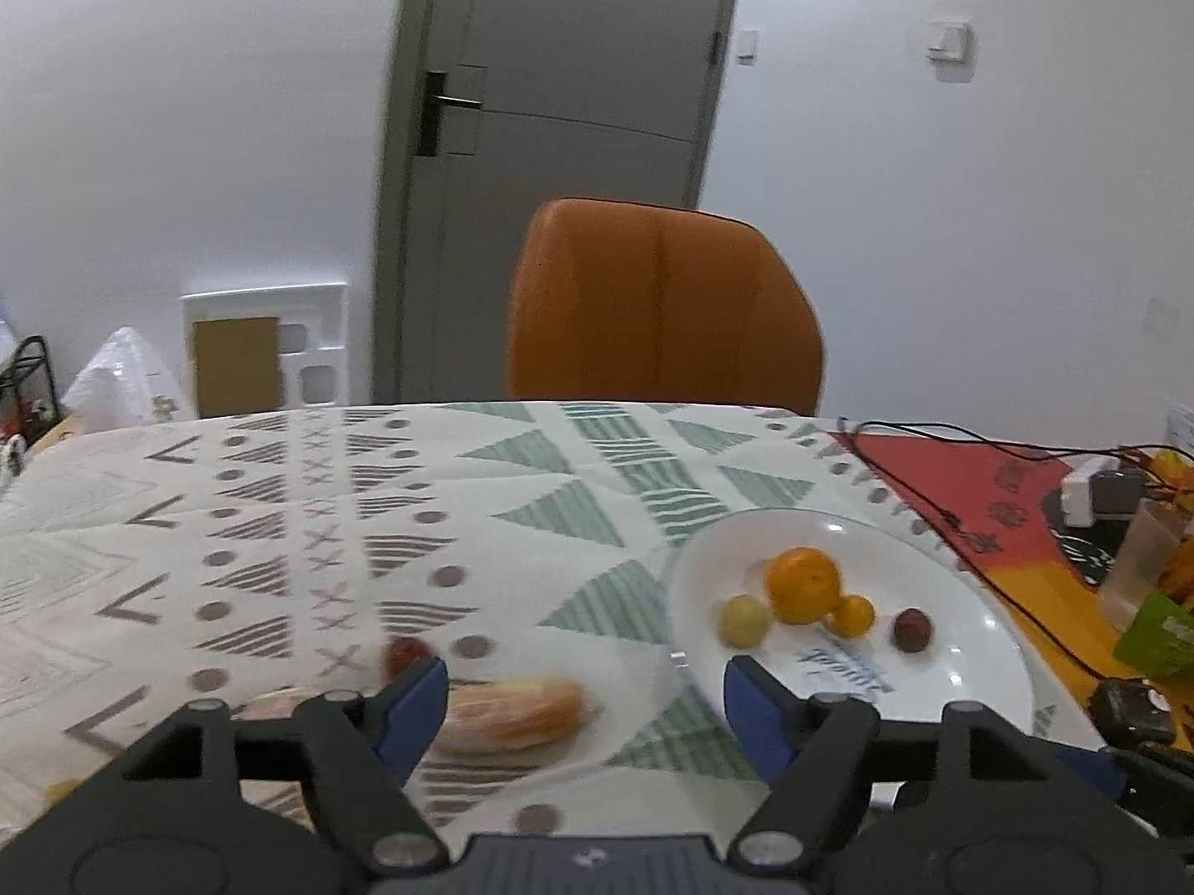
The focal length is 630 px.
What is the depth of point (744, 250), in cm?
80.4
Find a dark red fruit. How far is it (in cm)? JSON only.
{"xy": [911, 629], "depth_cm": 31.1}
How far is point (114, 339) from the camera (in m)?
1.154
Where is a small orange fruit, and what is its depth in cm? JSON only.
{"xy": [855, 616], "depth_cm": 31.0}
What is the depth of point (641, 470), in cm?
43.9
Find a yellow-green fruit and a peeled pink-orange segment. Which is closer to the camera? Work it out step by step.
Yellow-green fruit: at (743, 620), depth ≈ 29.5 cm
Peeled pink-orange segment: at (515, 712), depth ≈ 23.5 cm
Comparison: 23.5 < 29.5
Closer to the camera: peeled pink-orange segment
